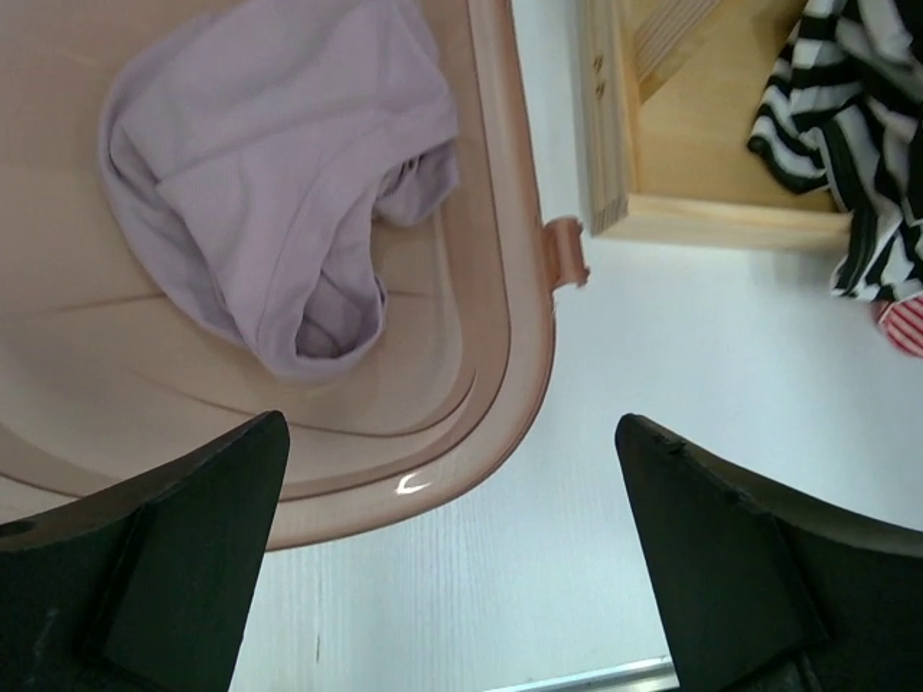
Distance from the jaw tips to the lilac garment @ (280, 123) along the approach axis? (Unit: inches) 8.5 in
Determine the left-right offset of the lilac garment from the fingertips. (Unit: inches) left by 4.0 in
